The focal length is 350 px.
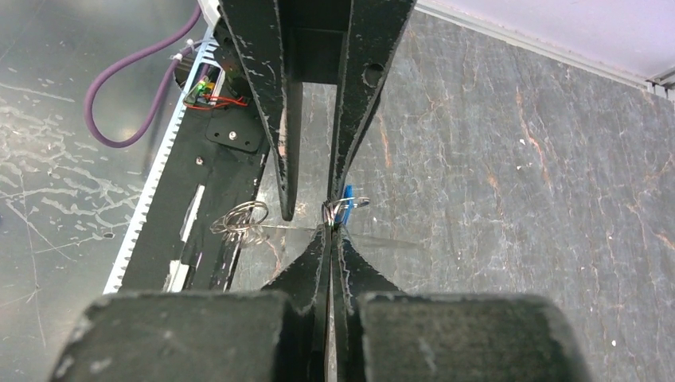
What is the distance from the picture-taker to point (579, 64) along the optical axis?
63.1 cm

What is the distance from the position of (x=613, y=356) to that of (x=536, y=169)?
290 mm

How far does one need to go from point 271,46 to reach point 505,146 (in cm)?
51.1

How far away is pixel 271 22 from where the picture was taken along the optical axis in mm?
119

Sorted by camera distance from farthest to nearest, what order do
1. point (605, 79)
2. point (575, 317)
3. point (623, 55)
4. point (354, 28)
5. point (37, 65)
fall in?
point (623, 55), point (605, 79), point (575, 317), point (37, 65), point (354, 28)

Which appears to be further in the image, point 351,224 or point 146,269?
point 351,224

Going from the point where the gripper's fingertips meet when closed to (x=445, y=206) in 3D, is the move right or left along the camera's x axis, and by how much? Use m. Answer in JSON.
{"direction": "right", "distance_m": 0.159}

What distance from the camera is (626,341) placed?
0.503 meters

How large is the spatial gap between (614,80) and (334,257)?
0.767m

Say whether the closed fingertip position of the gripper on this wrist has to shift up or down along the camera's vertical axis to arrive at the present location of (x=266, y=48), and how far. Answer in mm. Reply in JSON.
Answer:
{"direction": "up", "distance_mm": 70}

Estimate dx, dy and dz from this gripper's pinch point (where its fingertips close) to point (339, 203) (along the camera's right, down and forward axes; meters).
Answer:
(0.003, -0.012, 0.012)

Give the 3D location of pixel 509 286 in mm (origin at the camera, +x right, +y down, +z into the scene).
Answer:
(245, 133, 485)

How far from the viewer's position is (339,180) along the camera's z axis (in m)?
0.159

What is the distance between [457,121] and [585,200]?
0.246m

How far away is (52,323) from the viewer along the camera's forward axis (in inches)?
14.27

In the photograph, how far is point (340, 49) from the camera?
158 millimetres

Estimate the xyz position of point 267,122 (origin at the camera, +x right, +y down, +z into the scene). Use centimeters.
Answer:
(-2.9, -2.9, 14.6)

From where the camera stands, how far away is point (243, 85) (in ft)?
1.426

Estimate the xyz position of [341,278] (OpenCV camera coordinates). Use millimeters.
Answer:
(1, 22, 87)

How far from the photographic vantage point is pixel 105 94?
432 millimetres

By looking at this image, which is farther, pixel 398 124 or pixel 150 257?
pixel 398 124

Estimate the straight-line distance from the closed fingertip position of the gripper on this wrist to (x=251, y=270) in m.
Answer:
0.298

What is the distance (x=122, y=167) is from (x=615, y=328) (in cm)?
71.6

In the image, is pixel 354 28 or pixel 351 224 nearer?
pixel 354 28

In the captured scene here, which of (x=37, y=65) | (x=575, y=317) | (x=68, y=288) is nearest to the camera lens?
(x=68, y=288)

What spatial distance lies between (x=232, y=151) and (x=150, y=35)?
0.200 m

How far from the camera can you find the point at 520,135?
55.4 centimetres
